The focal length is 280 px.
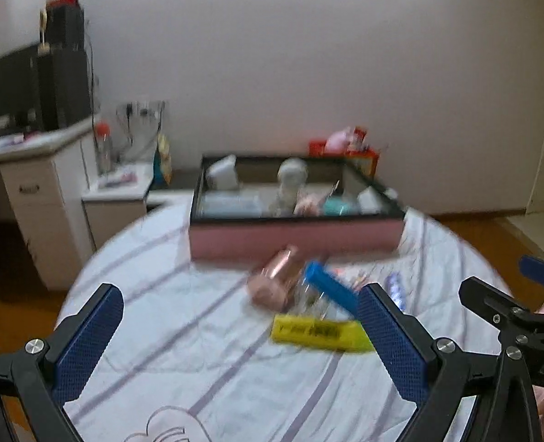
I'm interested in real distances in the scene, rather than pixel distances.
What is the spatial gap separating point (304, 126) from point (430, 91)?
885 mm

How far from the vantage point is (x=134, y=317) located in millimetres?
233

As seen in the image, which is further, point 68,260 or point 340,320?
point 68,260

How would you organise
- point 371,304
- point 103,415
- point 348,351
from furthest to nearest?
point 348,351
point 103,415
point 371,304

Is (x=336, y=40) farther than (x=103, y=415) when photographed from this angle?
Yes

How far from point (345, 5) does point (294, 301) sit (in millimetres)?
1511

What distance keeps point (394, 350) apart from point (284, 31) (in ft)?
4.728

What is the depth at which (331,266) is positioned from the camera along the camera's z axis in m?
0.330

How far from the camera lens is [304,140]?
145.8 centimetres

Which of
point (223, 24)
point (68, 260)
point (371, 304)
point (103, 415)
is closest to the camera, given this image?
point (371, 304)

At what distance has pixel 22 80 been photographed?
32.89 inches

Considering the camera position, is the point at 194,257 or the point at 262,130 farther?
the point at 262,130

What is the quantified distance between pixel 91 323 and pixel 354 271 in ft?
0.864

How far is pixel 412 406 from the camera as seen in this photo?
0.559 ft

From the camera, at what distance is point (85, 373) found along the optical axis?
0.216 feet

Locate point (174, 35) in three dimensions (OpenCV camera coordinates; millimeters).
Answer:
(-441, -880, 1068)

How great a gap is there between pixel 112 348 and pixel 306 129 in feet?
4.610

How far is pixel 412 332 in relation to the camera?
7.7 centimetres

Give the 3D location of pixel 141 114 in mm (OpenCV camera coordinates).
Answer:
(-637, -527, 1214)

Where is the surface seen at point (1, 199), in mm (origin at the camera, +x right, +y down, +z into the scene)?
(-1852, -114, 1273)

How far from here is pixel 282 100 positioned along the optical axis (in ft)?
4.363

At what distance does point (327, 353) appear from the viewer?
22.4 cm

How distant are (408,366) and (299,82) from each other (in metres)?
1.436
